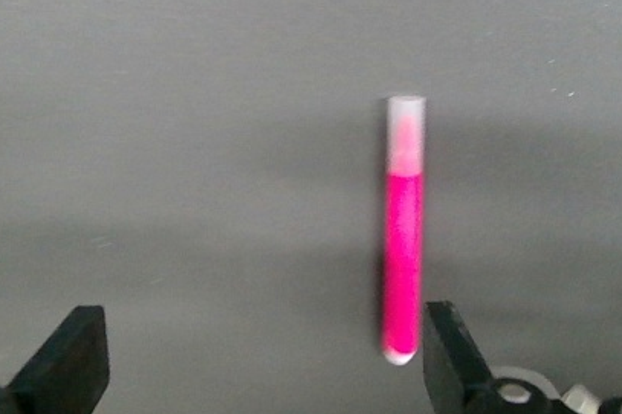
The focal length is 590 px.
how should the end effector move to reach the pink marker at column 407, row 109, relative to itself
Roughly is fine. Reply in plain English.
Shift 6 cm to the right, 6 cm up and 12 cm forward.

